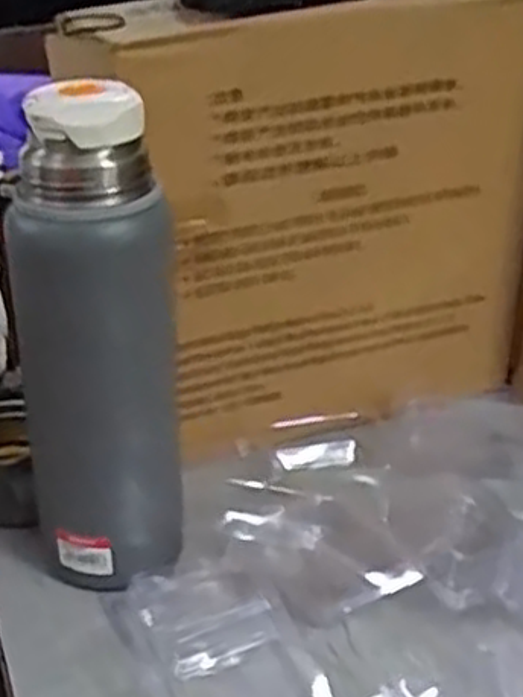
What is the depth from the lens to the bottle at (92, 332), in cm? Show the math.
Opposite edges: (83, 79), (99, 589)
Actual size parallel to the image plane ≈ 26.2 cm
Apparent size = sqrt((99 - 83)^2 + (589 - 79)^2) = 510 px
Focal length ≈ 1010 px
Depth = focal length * actual size / apparent size = 1010 * 26.2 / 510 = 51.9 cm
